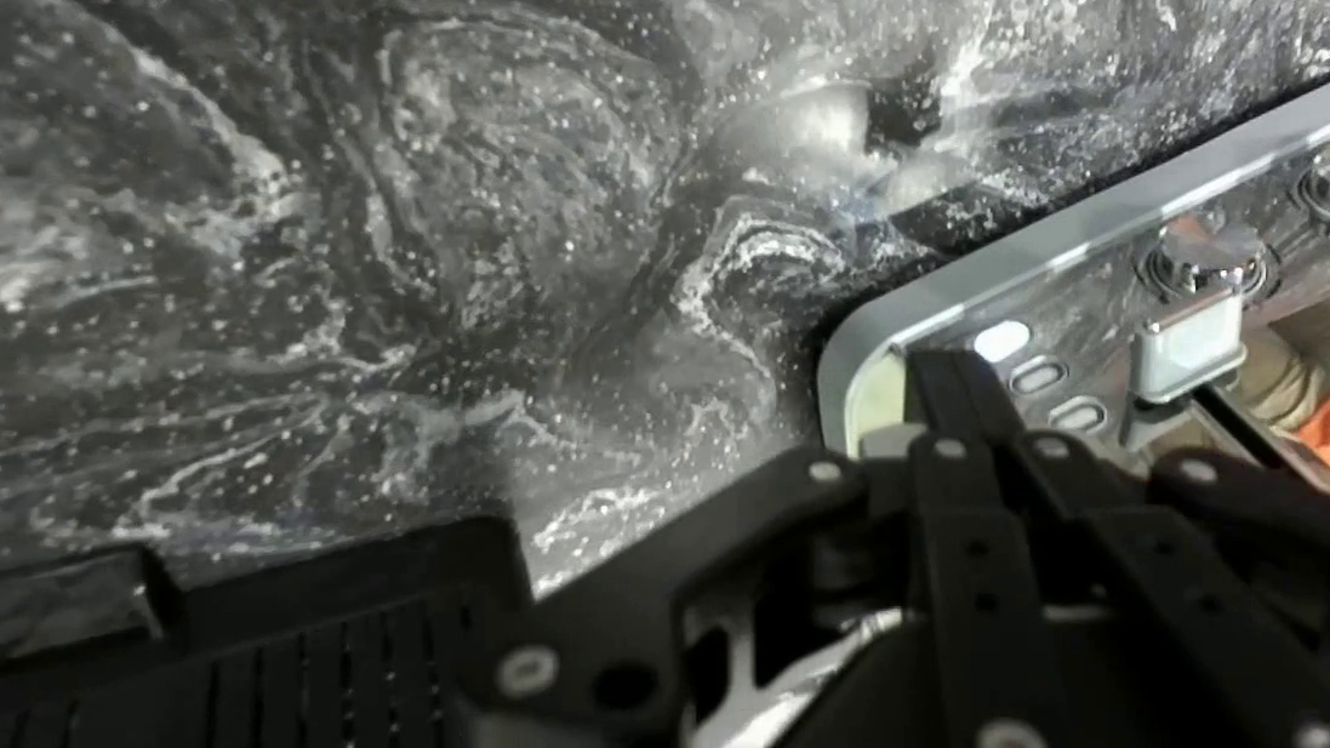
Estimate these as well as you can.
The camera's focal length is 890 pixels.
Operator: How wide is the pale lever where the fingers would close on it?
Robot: ~31 mm.
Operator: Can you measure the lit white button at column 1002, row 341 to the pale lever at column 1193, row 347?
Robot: ~50 mm.
